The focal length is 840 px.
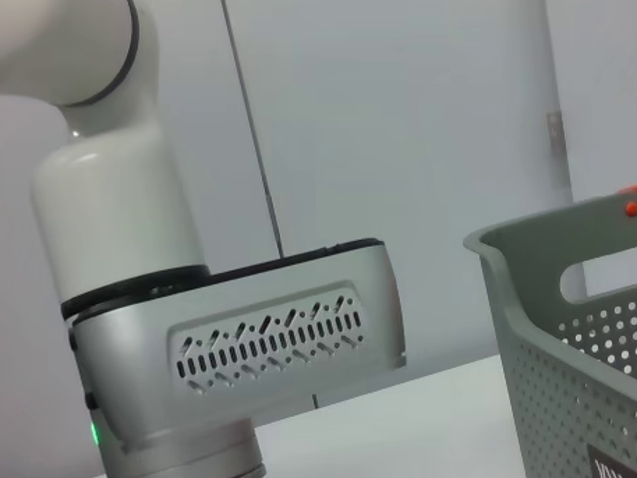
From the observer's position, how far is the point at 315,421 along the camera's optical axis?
78.9 centimetres

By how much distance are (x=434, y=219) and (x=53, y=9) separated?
0.55 m

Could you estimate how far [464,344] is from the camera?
867 millimetres

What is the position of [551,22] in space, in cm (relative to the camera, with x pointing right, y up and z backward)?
(21.6, 20.0, -79.4)

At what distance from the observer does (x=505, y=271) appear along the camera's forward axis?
0.44 meters

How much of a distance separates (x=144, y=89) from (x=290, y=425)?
48.7cm

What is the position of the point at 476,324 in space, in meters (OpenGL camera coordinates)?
(0.162, -0.088, -0.865)

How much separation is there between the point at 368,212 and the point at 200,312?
0.51m

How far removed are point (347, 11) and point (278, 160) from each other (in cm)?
14.9

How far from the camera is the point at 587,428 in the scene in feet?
1.28

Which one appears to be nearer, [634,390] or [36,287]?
[634,390]

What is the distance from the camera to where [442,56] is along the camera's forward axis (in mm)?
803

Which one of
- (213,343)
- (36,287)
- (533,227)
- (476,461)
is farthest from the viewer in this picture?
(36,287)

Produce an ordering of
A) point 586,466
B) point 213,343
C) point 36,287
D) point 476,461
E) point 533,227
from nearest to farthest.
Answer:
1. point 213,343
2. point 586,466
3. point 533,227
4. point 476,461
5. point 36,287

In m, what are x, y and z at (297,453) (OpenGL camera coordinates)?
(-0.018, -0.187, -0.729)

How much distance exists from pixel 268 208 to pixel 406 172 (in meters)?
0.14

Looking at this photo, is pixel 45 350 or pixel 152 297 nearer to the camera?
pixel 152 297

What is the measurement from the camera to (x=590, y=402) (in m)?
0.38

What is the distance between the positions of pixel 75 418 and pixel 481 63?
51.2cm

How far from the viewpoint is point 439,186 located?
828 millimetres

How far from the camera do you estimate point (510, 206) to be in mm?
846

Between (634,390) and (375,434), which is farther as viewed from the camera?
(375,434)

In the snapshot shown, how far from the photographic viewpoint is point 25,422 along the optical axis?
0.79 metres
